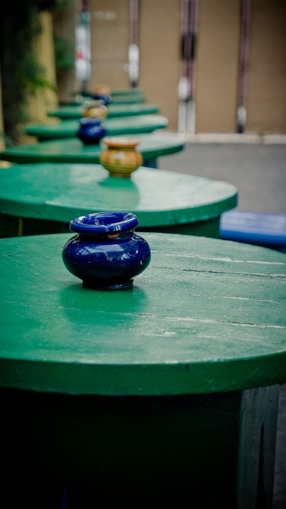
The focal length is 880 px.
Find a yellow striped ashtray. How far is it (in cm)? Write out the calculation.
Location: (120, 156)
Opposite edges: (102, 142), (138, 167)
Apparent size = sqrt((138 - 102)**2 + (167 - 142)**2) = 44 px
Actual size ~ 10.5 cm
Depth = focal length * actual size / apparent size = 880 * 10.5 / 44 = 210.0 cm
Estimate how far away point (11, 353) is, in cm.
139.4
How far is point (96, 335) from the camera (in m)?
1.432
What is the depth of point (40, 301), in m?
1.506
